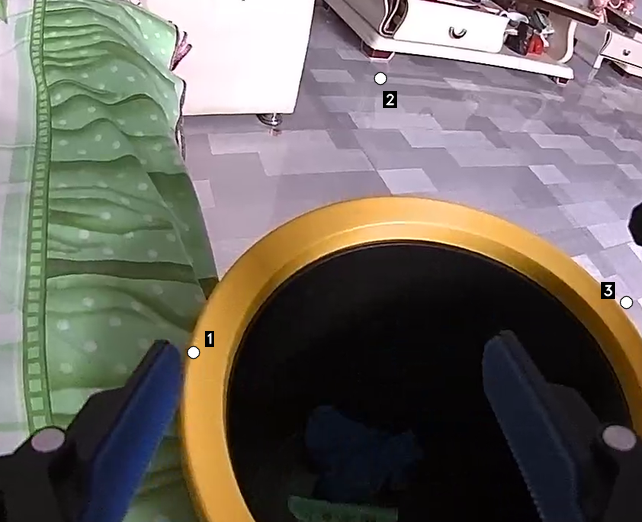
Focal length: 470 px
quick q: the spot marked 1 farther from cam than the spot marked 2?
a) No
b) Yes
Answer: a
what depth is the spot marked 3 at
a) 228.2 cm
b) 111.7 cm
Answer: b
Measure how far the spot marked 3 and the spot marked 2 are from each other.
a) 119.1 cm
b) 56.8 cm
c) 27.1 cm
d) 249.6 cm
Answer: a
